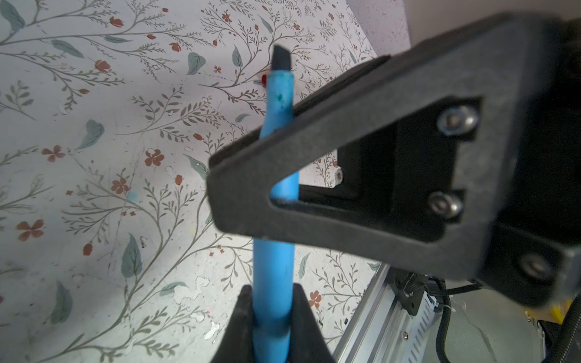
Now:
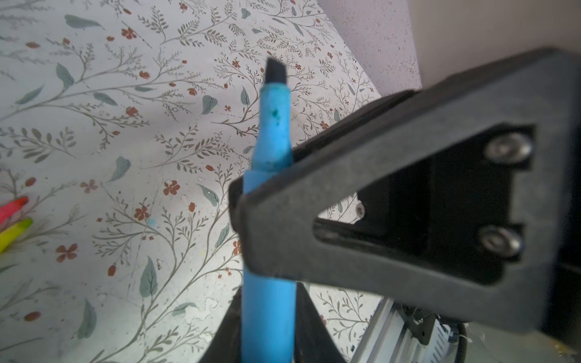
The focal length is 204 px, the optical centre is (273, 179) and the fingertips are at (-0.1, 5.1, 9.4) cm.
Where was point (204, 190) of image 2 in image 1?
[192, 161]
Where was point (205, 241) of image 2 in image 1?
[195, 217]
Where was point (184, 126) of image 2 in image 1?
[167, 87]
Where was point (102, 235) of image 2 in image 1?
[73, 210]
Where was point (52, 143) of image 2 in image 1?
[2, 99]
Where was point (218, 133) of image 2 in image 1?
[207, 97]
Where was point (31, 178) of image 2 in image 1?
out of view
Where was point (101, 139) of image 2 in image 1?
[65, 98]
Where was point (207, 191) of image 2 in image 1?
[195, 163]
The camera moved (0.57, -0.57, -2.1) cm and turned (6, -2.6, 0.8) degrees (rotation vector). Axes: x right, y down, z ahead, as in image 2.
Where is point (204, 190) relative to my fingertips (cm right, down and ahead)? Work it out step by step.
Match in image 1: (192, 161)
Lens distortion: small
Without the rotation = (192, 161) rotated by (-6, 2.6, -0.8) degrees = (203, 184)
Shift in y = 184 - 190 = -6 px, too small to triangulate
Depth ~ 23.7 cm
Right of the camera = (x - centre x) * depth / focal length = (204 - 273) * 23.7 / 204 = -8.0 cm
Down from the camera = (y - centre y) * depth / focal length = (190 - 179) * 23.7 / 204 = 1.3 cm
From the fingertips = (right, down, depth) - fingertips = (-8.0, 1.3, 23.7) - (-0.1, 5.1, 9.4) = (-7.9, -3.8, 14.3) cm
Would closing now pinch that exact spot? no
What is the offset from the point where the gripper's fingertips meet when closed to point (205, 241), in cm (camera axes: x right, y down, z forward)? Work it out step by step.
Match in image 1: (195, 217)
Lens distortion: small
Without the rotation = (195, 217) rotated by (-6, 2.6, -0.8) degrees = (204, 240)
Shift in x = 204 - 205 = -1 px, too small to triangulate
Depth ~ 22.0 cm
Right of the camera ~ -7.3 cm
Down from the camera ~ 6.2 cm
From the fingertips = (right, down, depth) - fingertips = (-7.3, 6.2, 22.0) - (-0.1, 5.1, 9.4) = (-7.2, 1.1, 12.6) cm
Would closing now pinch that exact spot? no
